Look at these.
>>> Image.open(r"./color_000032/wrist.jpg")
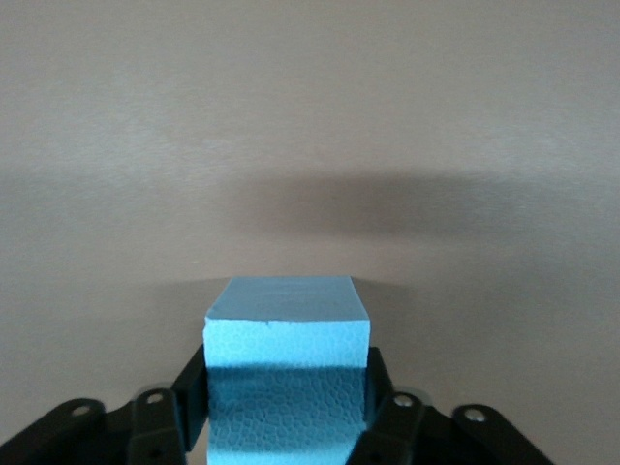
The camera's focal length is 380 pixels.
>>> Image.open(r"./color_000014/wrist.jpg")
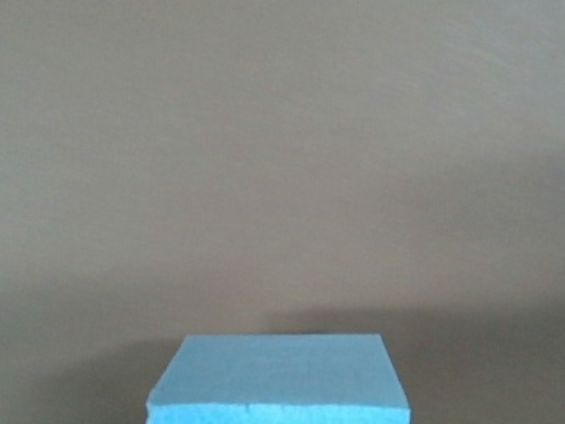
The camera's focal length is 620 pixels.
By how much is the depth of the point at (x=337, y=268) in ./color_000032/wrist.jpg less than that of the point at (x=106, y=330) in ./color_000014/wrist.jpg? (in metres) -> 0.038 m
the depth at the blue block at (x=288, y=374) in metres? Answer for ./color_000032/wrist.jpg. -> 0.132 m
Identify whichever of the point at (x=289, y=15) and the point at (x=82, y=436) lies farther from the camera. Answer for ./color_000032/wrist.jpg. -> the point at (x=289, y=15)
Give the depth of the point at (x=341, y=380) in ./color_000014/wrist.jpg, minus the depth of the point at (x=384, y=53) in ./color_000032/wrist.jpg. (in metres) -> -0.023 m
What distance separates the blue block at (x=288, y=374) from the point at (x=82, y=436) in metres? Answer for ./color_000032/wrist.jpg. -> 0.062 m
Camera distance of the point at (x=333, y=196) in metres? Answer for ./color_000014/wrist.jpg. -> 0.221 m
